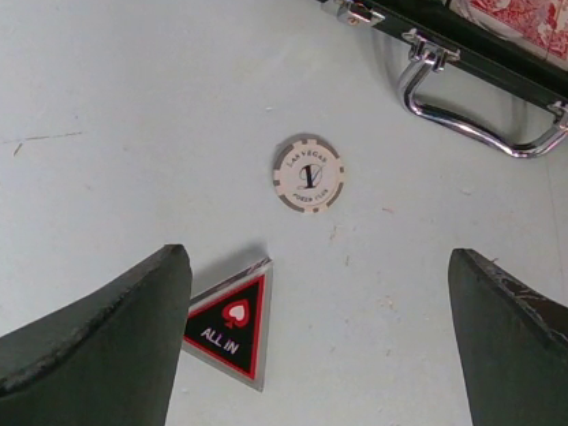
Between point (2, 56) and the white button at pixel (310, 174), the greater distance from the camera belongs to the white button at pixel (310, 174).
Between point (469, 264) and the black triangle at pixel (230, 328), the greater distance from the camera belongs to the black triangle at pixel (230, 328).
Between point (44, 231) and point (81, 411), the greater distance from the camera belongs to point (44, 231).
Between point (197, 171) and point (157, 348), the greater distance from the camera belongs to point (197, 171).
